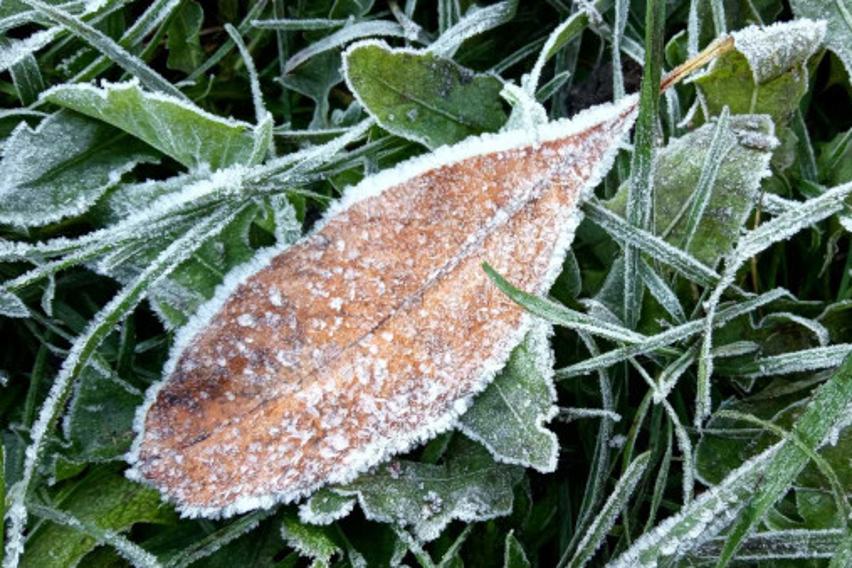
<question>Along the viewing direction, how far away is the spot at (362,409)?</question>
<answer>That's 7.5 inches.</answer>
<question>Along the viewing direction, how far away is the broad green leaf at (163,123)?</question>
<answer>That's 7.8 inches.</answer>
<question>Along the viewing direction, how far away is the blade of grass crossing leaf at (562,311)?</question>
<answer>That's 7.4 inches.</answer>
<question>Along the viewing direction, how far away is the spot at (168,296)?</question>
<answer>That's 7.8 inches.</answer>
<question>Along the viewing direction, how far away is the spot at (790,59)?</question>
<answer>That's 7.9 inches.</answer>
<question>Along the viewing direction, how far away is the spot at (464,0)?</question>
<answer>That's 8.8 inches.</answer>
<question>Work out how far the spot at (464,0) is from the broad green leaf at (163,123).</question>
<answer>Looks like 2.1 inches.</answer>
